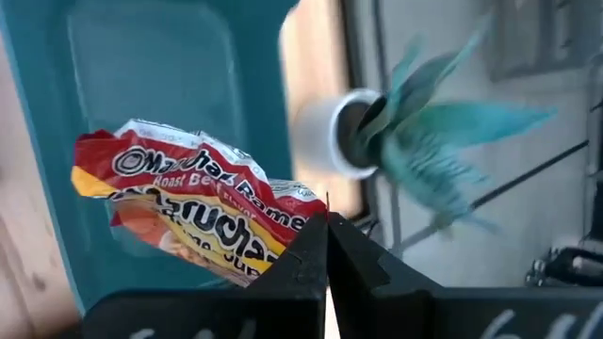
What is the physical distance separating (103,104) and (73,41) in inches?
2.08

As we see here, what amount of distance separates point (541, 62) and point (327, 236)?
319.5 cm

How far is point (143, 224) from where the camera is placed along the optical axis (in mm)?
127

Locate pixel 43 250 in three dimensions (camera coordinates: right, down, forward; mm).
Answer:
(-212, 66, 250)

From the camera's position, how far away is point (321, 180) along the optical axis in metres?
0.405

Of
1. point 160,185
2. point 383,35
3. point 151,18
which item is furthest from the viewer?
point 383,35

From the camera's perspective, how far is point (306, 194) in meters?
0.126

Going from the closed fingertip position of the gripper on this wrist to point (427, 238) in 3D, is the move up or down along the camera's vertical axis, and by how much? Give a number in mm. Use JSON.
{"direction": "down", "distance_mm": 451}

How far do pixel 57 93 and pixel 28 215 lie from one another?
0.330ft

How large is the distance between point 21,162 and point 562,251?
4.696m

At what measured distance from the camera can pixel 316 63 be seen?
1.279 ft

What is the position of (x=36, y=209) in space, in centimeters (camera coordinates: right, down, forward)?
(-21.5, 3.1, 24.6)

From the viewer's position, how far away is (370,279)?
6.2cm

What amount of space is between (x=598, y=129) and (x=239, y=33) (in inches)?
186.66

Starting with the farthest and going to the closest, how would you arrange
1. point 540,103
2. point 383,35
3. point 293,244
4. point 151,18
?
1. point 540,103
2. point 383,35
3. point 151,18
4. point 293,244

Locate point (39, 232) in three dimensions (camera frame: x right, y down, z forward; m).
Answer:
(-0.214, 0.050, 0.248)

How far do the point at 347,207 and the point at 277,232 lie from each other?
0.331m

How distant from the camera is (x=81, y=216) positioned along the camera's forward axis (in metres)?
0.261

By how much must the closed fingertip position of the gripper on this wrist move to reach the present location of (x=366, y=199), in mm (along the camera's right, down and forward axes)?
(89, 23, 348)

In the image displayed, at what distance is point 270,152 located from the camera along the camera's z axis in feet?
1.007

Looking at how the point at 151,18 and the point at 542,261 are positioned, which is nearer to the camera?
the point at 151,18

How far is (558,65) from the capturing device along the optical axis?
102.61 inches

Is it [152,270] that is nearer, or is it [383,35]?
[152,270]

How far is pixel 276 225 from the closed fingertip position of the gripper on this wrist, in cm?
2.1

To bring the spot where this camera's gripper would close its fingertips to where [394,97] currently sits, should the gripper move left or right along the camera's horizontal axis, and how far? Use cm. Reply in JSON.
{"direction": "right", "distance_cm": 7.7}

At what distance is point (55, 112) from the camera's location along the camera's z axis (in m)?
0.244

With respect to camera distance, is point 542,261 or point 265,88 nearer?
point 265,88
